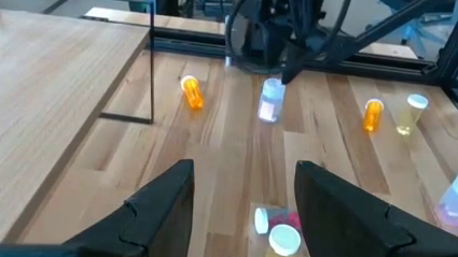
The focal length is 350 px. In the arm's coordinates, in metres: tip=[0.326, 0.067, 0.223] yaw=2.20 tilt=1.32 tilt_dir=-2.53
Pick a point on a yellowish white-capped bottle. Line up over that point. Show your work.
Yellowish white-capped bottle: pixel (280, 251)
Going straight down, the gripper lands: below the picture
Offset right in the picture ≈ 0.055 m
Offset up in the picture ≈ 0.100 m
Picture right, in the arm's axes = (cos(yaw), sin(yaw)) = (cos(2.20), sin(2.20)) = (-0.589, 0.808)
Picture up, in the arm's axes = (-sin(yaw), cos(yaw)) = (-0.808, -0.589)
Move = offset right × picture right + offset up × picture up = 0.055 × (-0.589, 0.808) + 0.100 × (-0.808, -0.589) = (-0.113, -0.014) m
New position = tip + move = (0.326, 0.067) + (-0.113, -0.014) = (0.213, 0.053) m
Distance to move = √((-0.113)² + (-0.014)²) = 0.114 m
Lined up already (within 0.02 m)? 0.114 ≥ 0.02, so no
